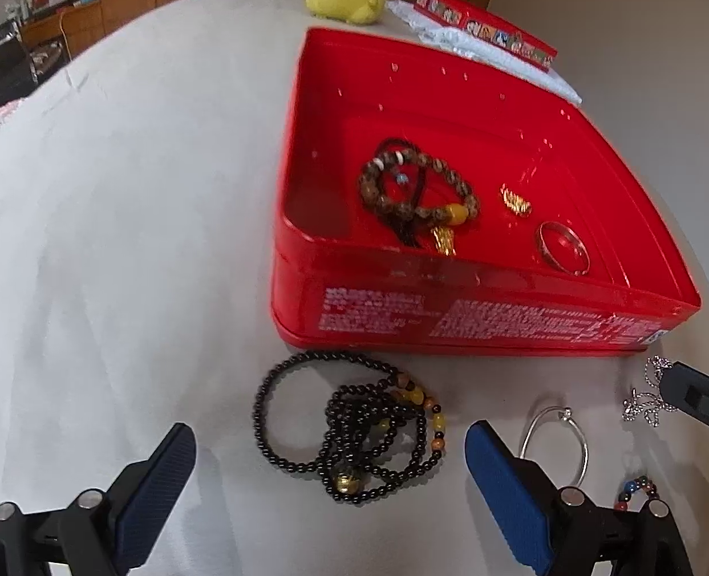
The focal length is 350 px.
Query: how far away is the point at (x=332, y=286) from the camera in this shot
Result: Around 0.107 meters.
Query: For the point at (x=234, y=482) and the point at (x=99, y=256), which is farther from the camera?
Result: The point at (x=99, y=256) is more distant.
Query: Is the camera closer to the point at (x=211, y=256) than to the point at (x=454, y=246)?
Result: yes
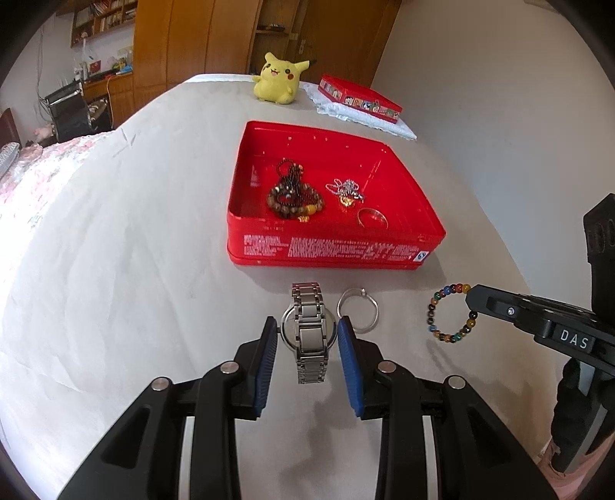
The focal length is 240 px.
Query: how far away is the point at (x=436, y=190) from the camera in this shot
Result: Around 0.469 meters.
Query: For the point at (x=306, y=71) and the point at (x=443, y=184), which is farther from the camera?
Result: The point at (x=306, y=71) is more distant.
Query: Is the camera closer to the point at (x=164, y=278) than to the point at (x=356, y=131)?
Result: yes
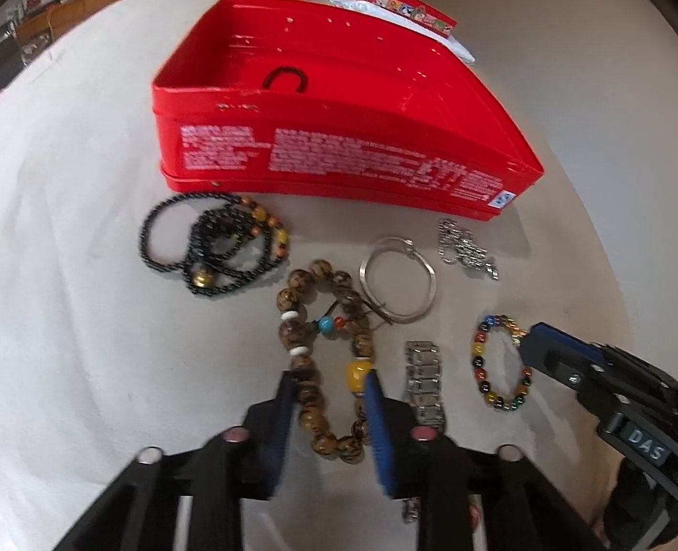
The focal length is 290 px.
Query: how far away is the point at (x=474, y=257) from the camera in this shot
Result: Around 0.194 meters.
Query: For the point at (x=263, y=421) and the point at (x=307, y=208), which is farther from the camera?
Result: The point at (x=307, y=208) is more distant.
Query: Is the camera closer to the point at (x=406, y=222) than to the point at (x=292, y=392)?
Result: no
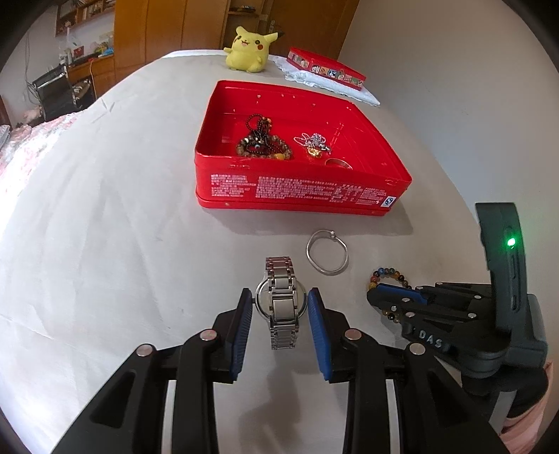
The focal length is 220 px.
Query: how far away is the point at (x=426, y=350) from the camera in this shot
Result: Around 0.058 meters.
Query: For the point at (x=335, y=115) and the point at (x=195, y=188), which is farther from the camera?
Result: The point at (x=335, y=115) is more distant.
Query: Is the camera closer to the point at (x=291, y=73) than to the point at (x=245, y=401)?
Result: no
